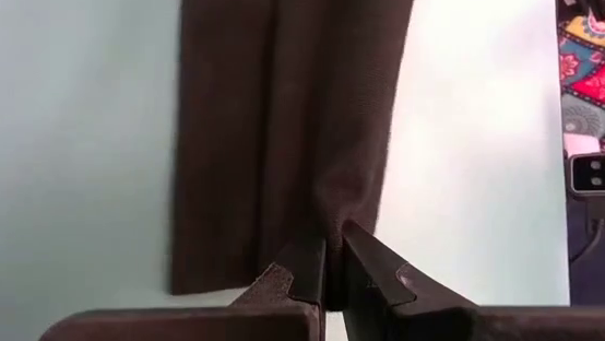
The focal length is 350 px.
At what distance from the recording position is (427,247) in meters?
0.202

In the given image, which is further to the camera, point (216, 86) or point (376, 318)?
point (216, 86)

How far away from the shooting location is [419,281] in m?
0.067

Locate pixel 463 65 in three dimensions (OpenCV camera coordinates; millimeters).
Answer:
(112, -74, 248)

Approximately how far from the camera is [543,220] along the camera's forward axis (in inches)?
13.65

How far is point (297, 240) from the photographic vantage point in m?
0.088

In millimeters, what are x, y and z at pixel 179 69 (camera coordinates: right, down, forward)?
(-42, -34, 119)

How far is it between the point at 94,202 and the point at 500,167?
0.283 m

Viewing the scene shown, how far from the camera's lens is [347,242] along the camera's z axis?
0.286 feet

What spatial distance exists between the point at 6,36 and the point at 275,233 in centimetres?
9.3

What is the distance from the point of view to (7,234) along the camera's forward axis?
0.282ft

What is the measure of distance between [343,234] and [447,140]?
0.158 metres

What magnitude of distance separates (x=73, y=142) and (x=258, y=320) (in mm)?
88

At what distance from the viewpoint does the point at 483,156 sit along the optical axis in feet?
0.853

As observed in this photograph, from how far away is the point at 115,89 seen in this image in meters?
0.105

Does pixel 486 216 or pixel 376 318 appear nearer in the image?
pixel 376 318

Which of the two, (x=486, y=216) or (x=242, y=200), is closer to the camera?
(x=242, y=200)

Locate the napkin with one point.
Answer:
[285,118]
